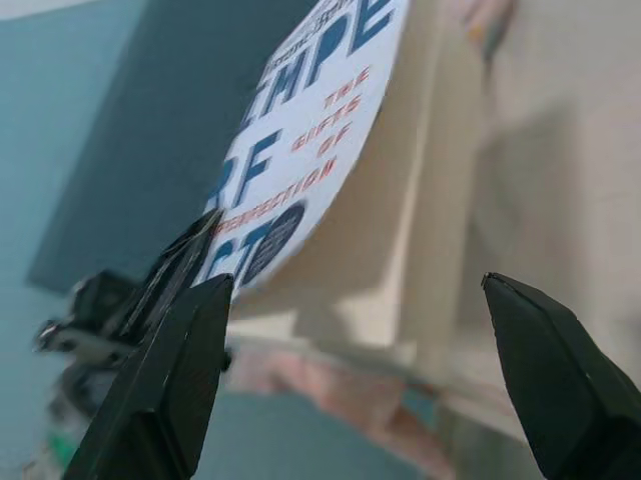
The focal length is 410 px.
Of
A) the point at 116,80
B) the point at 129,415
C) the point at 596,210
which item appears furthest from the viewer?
the point at 116,80

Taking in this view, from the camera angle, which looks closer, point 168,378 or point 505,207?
point 168,378

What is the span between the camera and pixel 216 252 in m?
0.185

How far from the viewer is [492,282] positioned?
108mm

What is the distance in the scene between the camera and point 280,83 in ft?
0.784

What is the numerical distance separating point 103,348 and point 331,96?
0.501 feet

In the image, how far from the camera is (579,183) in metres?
0.321

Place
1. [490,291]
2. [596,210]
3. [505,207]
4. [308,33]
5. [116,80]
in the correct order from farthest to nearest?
1. [116,80]
2. [505,207]
3. [596,210]
4. [308,33]
5. [490,291]

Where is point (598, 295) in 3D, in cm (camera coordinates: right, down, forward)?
(18.5, 3.9, 27.4)

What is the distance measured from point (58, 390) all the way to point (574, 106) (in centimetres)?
42.5

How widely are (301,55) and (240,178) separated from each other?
0.263 ft

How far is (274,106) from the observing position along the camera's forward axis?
23.1cm

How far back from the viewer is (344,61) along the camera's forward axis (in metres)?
0.182

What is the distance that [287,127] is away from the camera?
19.9cm

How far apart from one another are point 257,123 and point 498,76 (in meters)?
0.363

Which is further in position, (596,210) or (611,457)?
(596,210)

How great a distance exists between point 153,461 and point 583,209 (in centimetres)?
33.4

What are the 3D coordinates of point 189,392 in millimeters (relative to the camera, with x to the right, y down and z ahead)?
(-24, 29, 76)

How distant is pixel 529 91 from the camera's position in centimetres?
41.9

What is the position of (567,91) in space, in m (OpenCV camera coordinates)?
(0.223, -0.133, 0.372)

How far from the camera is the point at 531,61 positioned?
1.430 ft

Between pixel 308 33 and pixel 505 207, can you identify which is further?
pixel 505 207
